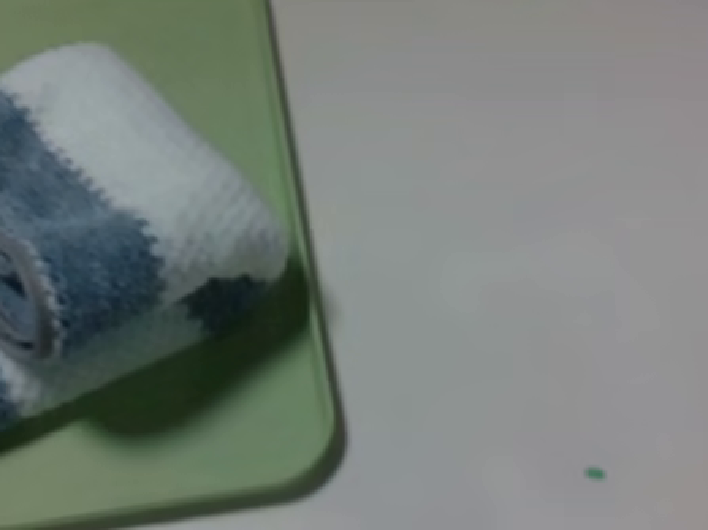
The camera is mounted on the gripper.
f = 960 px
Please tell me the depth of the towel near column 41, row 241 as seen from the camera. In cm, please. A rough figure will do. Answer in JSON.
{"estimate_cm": 38}
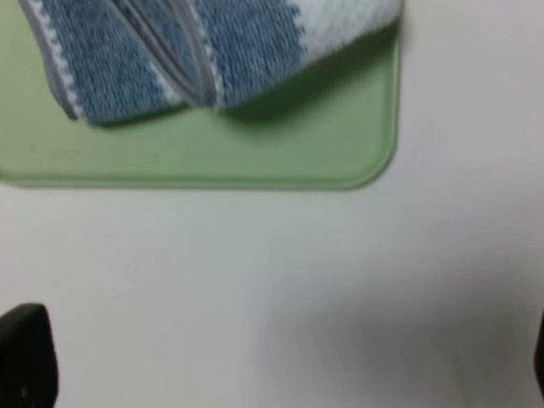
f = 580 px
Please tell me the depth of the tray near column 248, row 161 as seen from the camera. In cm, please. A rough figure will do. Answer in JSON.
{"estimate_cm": 37}
